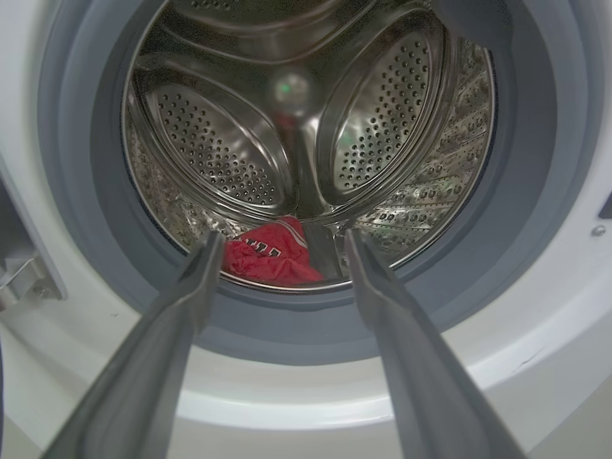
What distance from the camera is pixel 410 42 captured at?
51.4cm

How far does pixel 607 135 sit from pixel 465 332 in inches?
7.31

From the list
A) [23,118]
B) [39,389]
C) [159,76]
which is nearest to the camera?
[23,118]

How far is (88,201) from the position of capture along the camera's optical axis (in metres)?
0.190

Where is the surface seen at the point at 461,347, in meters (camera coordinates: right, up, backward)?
(0.146, -0.111, -0.303)

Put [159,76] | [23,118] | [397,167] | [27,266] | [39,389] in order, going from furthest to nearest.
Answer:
[397,167] → [159,76] → [39,389] → [27,266] → [23,118]

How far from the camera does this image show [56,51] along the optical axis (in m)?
0.143

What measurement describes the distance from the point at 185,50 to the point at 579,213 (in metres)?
0.535

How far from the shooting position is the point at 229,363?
29.5 cm

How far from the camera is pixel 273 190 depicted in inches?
24.94

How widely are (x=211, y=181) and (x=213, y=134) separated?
9.4cm

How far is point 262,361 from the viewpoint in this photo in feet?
0.957

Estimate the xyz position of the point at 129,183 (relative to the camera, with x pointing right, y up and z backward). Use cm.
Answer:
(-15.2, 4.0, -26.0)

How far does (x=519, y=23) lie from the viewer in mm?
169

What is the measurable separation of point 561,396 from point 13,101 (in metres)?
0.524

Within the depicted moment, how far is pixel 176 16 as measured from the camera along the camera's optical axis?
449 mm

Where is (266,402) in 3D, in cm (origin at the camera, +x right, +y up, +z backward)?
(-4.1, -18.1, -32.8)

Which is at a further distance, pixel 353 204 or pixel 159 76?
pixel 353 204

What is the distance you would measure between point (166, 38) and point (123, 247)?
410 mm

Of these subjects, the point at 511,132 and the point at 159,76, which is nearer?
the point at 511,132

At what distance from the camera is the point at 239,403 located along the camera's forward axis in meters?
0.322

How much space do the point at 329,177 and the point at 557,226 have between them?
17.05 inches

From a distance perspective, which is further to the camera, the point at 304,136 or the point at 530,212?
the point at 304,136
